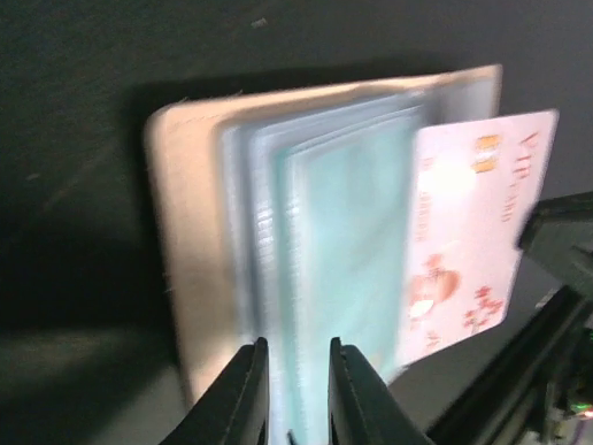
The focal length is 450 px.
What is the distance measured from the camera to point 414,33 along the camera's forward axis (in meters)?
0.15

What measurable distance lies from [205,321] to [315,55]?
2.94 inches

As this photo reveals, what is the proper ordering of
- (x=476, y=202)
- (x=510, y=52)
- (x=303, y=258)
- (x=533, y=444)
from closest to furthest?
(x=303, y=258), (x=476, y=202), (x=510, y=52), (x=533, y=444)

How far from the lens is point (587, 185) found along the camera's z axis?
39.8 centimetres

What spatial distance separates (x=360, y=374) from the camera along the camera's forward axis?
77 mm

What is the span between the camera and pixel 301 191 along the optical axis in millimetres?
103

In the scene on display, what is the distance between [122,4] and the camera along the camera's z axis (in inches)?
3.21

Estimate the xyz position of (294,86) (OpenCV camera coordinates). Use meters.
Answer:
(0.000, -0.035, 0.117)

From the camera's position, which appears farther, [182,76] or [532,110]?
[532,110]

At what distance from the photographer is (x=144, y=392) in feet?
0.32

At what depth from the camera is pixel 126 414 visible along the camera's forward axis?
0.09 metres

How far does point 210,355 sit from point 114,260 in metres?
0.03

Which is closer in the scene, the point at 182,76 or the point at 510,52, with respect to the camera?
the point at 182,76

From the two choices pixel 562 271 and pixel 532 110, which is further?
pixel 532 110

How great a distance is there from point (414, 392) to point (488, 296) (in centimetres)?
5.5

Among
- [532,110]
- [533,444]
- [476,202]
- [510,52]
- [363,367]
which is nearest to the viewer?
[363,367]

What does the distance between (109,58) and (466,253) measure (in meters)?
0.12

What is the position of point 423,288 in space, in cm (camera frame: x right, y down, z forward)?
(4.2, 2.2, 14.9)

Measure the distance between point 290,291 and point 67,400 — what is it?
2.01 inches

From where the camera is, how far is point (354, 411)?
0.217 ft

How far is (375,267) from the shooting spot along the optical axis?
130 millimetres

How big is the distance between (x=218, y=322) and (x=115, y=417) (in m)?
0.03

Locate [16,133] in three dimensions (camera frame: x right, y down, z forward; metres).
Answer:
(-0.046, -0.014, 0.072)
